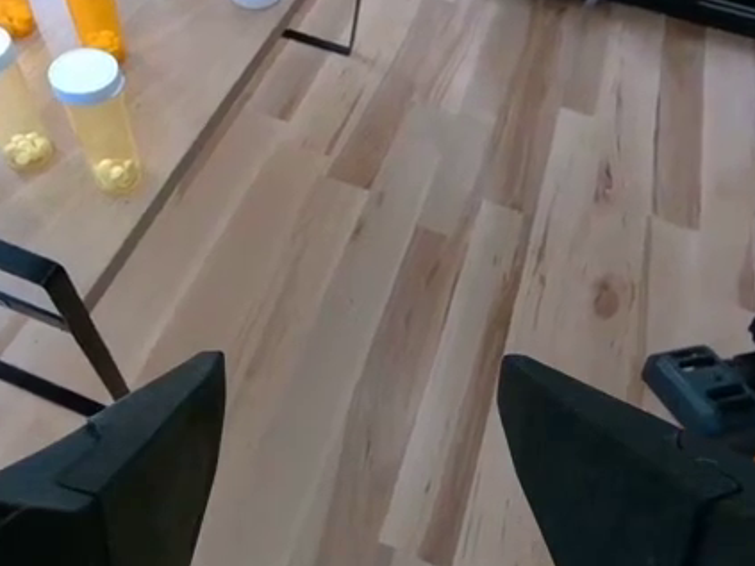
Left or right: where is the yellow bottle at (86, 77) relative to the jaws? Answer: left
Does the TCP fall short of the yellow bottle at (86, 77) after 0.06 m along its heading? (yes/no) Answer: yes
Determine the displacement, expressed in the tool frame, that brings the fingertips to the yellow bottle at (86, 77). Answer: 0.100 m left / 0.054 m up / 0.135 m forward
